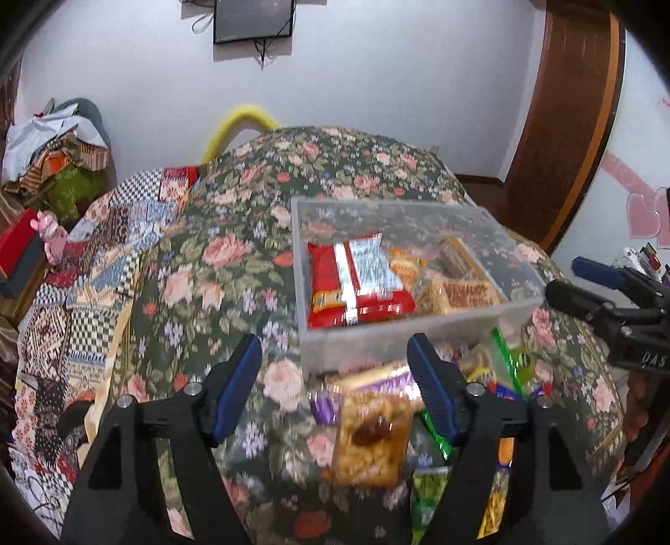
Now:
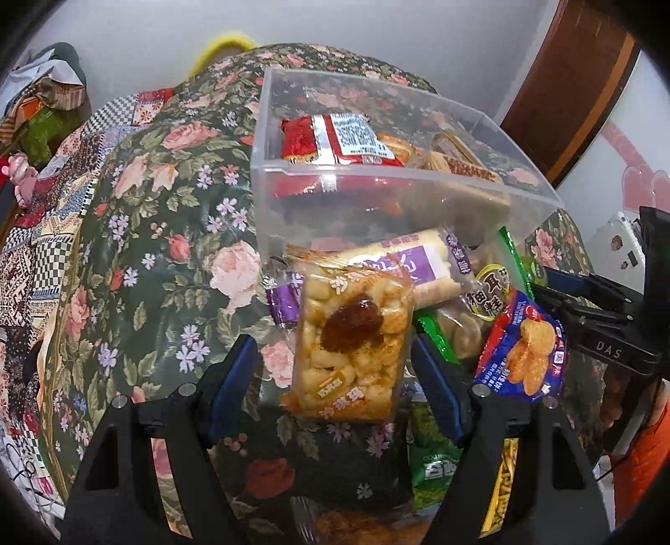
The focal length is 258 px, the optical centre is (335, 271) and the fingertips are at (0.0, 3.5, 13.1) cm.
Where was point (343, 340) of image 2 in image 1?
[366, 441]
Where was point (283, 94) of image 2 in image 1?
[307, 216]
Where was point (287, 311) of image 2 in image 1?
[326, 415]
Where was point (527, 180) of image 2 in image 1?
[519, 277]
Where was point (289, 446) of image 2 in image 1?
[327, 503]
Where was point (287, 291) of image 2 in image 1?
[325, 403]
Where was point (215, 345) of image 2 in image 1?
[272, 438]
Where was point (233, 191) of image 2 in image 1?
[274, 317]
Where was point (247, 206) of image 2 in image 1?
[288, 330]
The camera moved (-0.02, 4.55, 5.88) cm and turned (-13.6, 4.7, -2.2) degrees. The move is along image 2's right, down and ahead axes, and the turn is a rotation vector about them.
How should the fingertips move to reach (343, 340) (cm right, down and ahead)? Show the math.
Same point in image 1: (366, 441)
Lens distortion: too large to triangulate
Depth by eye: about 10.2 cm
Right of the camera = (x - centre x) * depth / focal length = (343 - 335) * 10.2 / 258 = 0.3 cm
Down from the camera = (y - centre y) * depth / focal length = (340 - 271) * 10.2 / 258 = 2.7 cm
From the fingertips = (right, down, depth) - fingertips = (0.3, 2.7, 10.2) - (0.0, 3.5, 13.1) = (0.3, -0.8, -2.9) cm
If I closed now, would that point be between the fingertips? maybe
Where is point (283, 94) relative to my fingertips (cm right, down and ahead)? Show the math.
Same point in image 1: (307, 216)
Lens distortion: too large to triangulate
Depth by eye: about 19.6 cm
Right of the camera: about -4.9 cm
Down from the camera: about -16.5 cm
From the fingertips = (right, down, depth) - fingertips = (-4.9, -16.5, 19.6) - (0.0, 3.5, 13.1) = (-4.9, -20.0, 6.5) cm
If I closed now, would that point be between the fingertips? no
